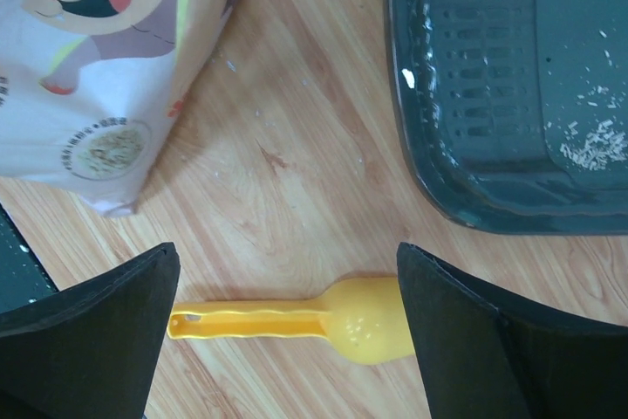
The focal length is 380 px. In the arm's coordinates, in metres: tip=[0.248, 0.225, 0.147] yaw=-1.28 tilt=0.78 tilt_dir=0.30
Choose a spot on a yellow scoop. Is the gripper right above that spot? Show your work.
Yellow scoop: pixel (355, 316)
Where the gripper would land: (285, 213)
Error right in the image ≈ 0.047 m
Error up in the image ≈ -0.066 m
Image right, in the arm's axes = (cos(yaw), sin(yaw)) = (cos(-1.28), sin(-1.28)) = (0.287, -0.958)
Image up, in the arm's axes = (-sin(yaw), cos(yaw)) = (0.958, 0.287)
Move = error right × image right + error up × image up = 0.047 × (0.287, -0.958) + (-0.066) × (0.958, 0.287) = (-0.050, -0.064) m
New position = tip + move = (0.248, 0.225) + (-0.050, -0.064) = (0.198, 0.161) m
Length of the move = √((-0.050)² + (-0.064)²) = 0.081 m
Lined up (within 0.02 m)? 0.081 ≥ 0.02, so no
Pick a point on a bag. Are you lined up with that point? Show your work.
Bag: pixel (59, 78)
Where the gripper would land: (285, 213)
Error right in the image ≈ -0.101 m
Error up in the image ≈ 0.077 m
Image right, in the arm's axes = (cos(yaw), sin(yaw)) = (cos(-1.28), sin(-1.28)) = (0.287, -0.958)
Image up, in the arm's axes = (-sin(yaw), cos(yaw)) = (0.958, 0.287)
Move = error right × image right + error up × image up = -0.101 × (0.287, -0.958) + 0.077 × (0.958, 0.287) = (0.045, 0.119) m
New position = tip + move = (0.248, 0.225) + (0.045, 0.119) = (0.293, 0.344) m
Length of the move = √(0.045² + 0.119²) = 0.127 m
Lined up (within 0.02 m)? 0.127 ≥ 0.02, so no
